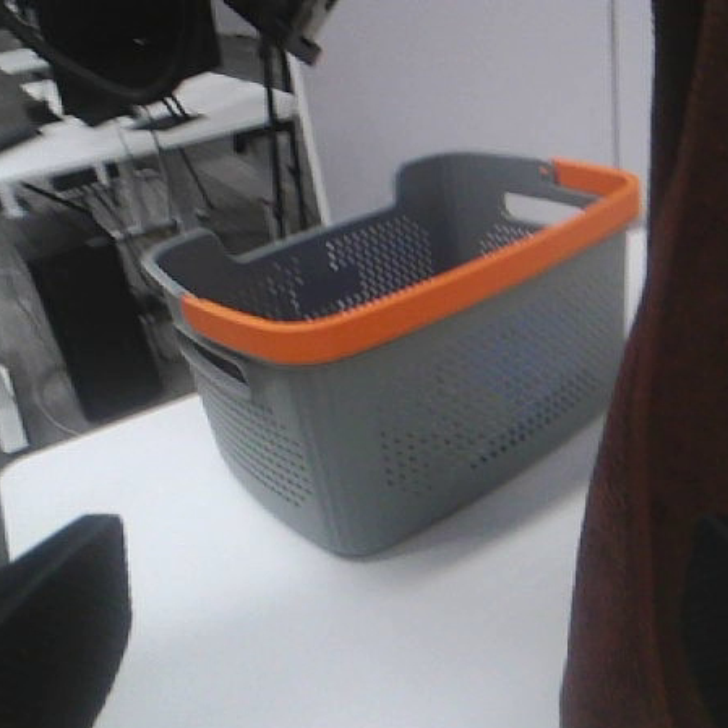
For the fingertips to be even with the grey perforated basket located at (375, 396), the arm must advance 29 cm.
